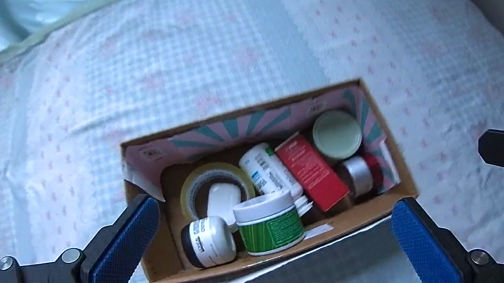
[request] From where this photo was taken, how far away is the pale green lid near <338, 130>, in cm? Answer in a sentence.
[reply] In this image, the depth of the pale green lid near <338, 130> is roughly 36.9 centimetres.
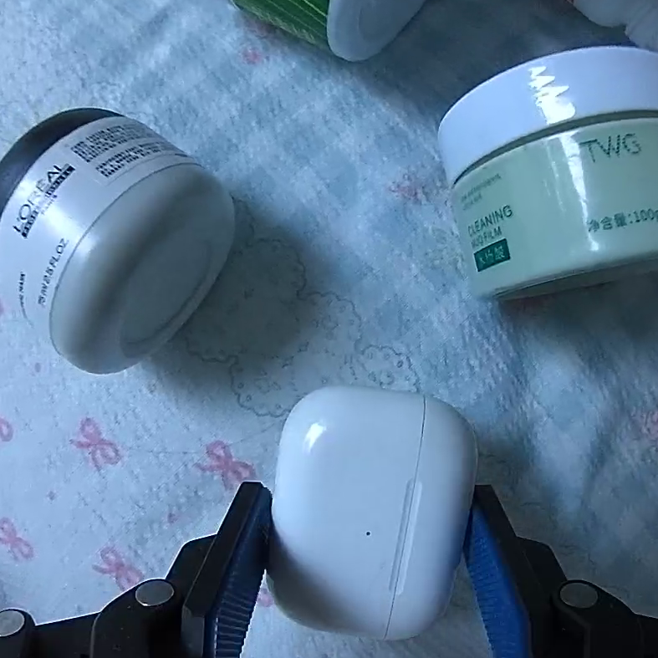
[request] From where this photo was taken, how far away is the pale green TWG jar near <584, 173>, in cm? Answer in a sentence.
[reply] In this image, the depth of the pale green TWG jar near <584, 173> is roughly 8.6 centimetres.
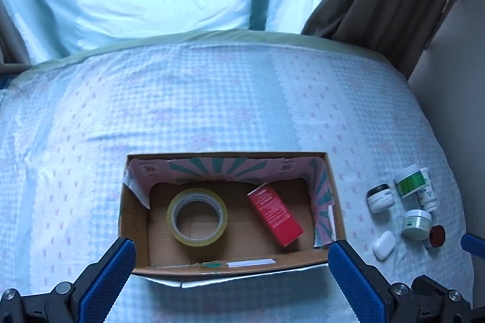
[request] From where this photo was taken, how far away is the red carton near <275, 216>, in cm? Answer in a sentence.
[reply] In this image, the depth of the red carton near <275, 216> is roughly 35.8 centimetres.
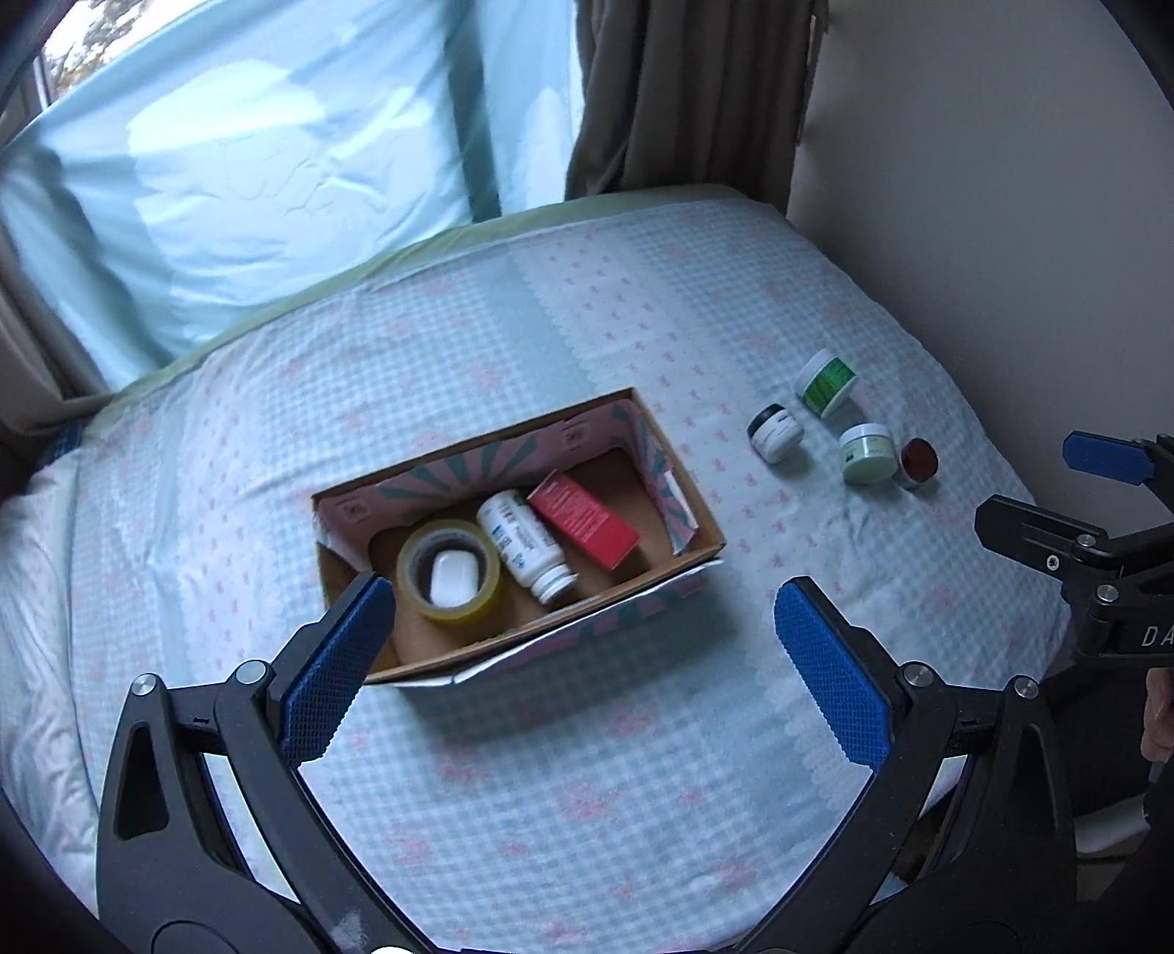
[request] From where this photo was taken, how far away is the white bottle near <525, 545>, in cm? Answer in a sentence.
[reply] In this image, the depth of the white bottle near <525, 545> is roughly 38.9 centimetres.
